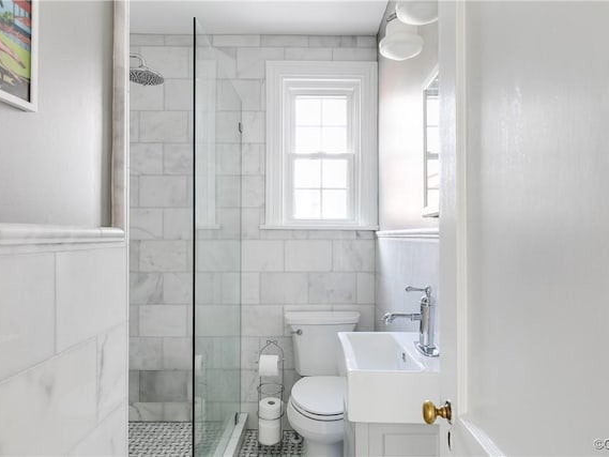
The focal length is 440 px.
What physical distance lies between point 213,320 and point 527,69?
1840 millimetres

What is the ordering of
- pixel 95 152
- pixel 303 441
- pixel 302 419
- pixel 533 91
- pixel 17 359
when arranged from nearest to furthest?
pixel 533 91, pixel 17 359, pixel 95 152, pixel 302 419, pixel 303 441

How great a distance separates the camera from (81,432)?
3.04ft

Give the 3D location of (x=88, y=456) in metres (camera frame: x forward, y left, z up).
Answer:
(0.96, 0.46, -0.49)

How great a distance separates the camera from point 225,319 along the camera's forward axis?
2.46m

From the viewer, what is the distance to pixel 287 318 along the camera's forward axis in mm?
2893

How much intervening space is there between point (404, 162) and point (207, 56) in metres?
1.08

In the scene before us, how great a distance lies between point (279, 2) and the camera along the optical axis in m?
2.66

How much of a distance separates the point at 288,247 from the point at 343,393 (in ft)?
3.60

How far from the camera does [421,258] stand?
72.9 inches

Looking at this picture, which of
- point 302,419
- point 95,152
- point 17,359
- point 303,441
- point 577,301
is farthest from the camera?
point 303,441

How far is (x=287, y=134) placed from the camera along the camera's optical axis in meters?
3.12

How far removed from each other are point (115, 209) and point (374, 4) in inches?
87.9

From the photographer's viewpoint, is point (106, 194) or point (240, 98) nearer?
point (106, 194)

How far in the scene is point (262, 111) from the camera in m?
3.07

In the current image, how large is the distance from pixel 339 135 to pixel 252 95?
0.68m

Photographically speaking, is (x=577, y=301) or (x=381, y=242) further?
(x=381, y=242)

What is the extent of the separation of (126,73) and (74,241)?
1.64 ft

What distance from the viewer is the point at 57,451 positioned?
833 millimetres

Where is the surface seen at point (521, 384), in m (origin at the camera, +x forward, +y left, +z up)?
(0.64, -0.32, -0.23)

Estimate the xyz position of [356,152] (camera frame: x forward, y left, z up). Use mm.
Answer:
(3127, -377, 544)

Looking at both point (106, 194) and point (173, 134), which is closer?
point (106, 194)

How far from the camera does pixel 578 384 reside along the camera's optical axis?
510 millimetres
